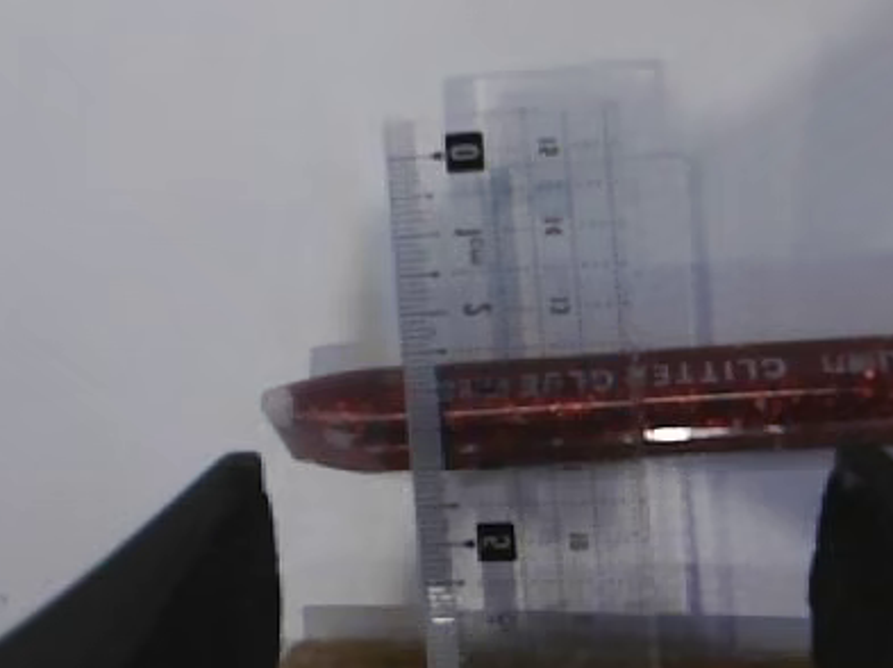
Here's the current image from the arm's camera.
The range from the camera to the red glitter-glue pen seen at (x=773, y=391) is 141 millimeters.
The left-right offset of the red glitter-glue pen seen at (x=773, y=391) with respect to the end effector is 30 millimeters right.
